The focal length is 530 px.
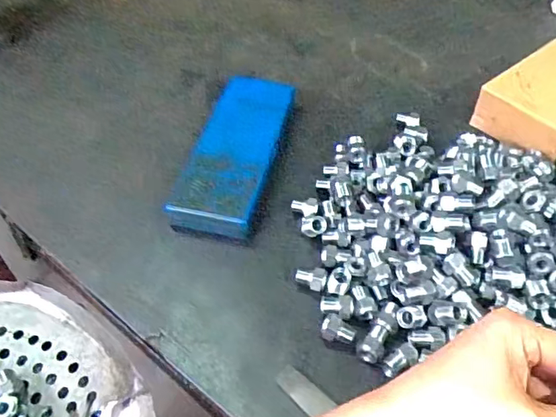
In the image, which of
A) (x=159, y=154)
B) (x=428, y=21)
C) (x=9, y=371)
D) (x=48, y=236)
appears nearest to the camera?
(x=9, y=371)

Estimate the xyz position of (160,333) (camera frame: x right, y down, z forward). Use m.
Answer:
(-0.108, 0.115, 0.489)

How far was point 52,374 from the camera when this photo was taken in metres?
0.505

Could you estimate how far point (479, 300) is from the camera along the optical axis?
1.575 ft

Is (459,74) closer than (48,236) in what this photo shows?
No

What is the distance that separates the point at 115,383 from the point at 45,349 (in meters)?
0.094

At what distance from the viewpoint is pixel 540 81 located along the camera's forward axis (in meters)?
0.654

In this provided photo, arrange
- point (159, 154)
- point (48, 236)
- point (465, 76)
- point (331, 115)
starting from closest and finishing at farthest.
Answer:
1. point (48, 236)
2. point (159, 154)
3. point (331, 115)
4. point (465, 76)

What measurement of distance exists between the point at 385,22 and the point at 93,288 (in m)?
0.625

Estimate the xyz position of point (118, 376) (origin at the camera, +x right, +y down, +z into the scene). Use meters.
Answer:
(-0.145, 0.153, 0.481)

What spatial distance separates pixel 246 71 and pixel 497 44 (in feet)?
1.318

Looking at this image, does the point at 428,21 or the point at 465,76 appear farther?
the point at 428,21

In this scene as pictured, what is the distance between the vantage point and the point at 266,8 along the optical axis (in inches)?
35.28

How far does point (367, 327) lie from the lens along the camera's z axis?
474mm

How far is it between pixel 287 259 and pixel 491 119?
1.083 feet

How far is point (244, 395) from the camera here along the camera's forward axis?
1.496ft

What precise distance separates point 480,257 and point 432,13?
55.2 cm

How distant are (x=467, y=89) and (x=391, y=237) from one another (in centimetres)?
35.8

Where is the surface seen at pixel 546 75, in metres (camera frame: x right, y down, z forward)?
(0.334, -0.165, 0.660)

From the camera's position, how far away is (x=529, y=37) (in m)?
0.849

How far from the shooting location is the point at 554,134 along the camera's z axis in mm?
608

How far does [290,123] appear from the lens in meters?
0.658

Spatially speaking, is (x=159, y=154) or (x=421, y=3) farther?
(x=421, y=3)
